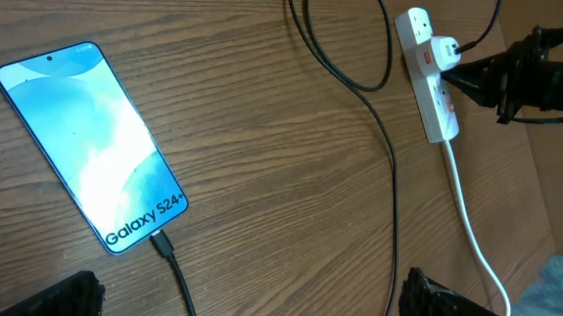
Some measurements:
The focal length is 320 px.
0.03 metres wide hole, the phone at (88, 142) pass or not nope
